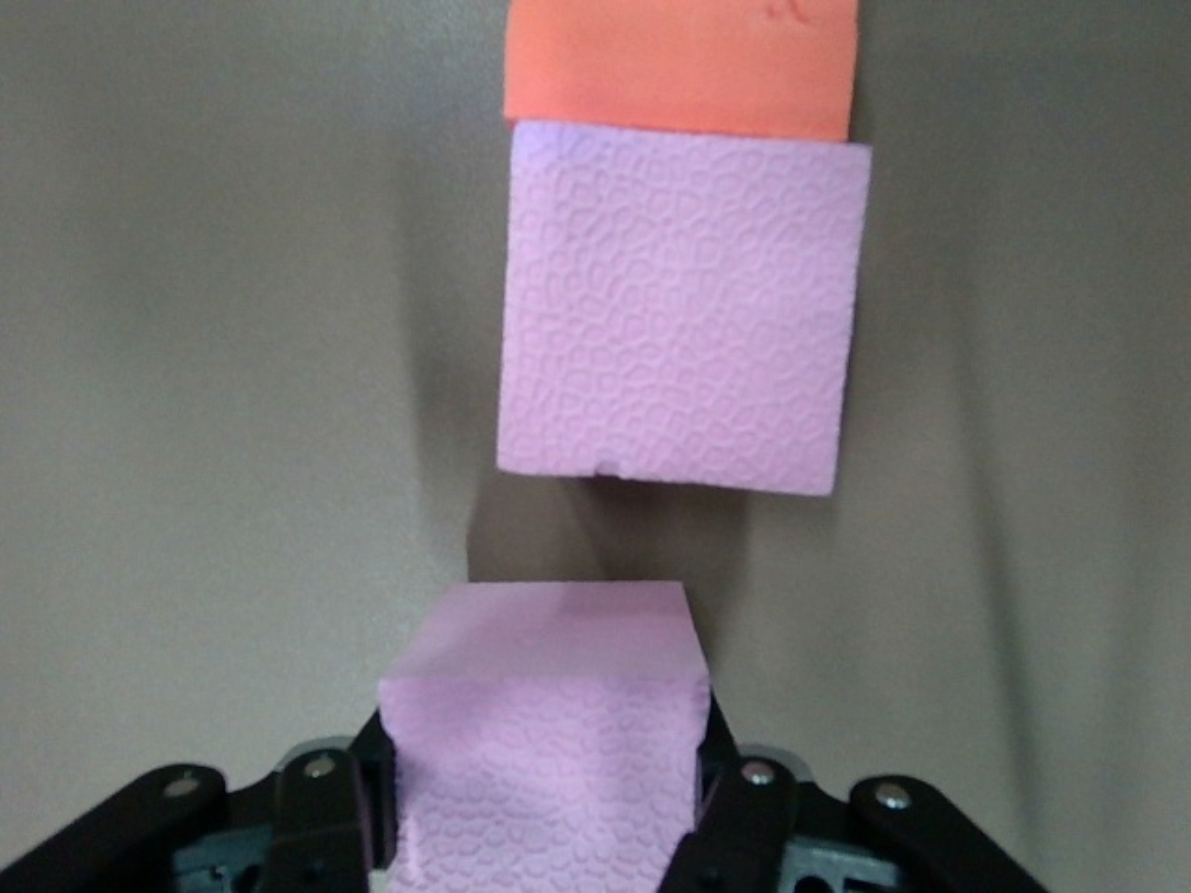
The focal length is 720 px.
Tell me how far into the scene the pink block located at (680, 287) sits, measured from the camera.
around 12.1 cm
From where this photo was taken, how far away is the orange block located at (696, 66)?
around 11.8 cm
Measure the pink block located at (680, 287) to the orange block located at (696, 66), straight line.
around 3.6 cm
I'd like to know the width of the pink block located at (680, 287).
around 5.8 cm
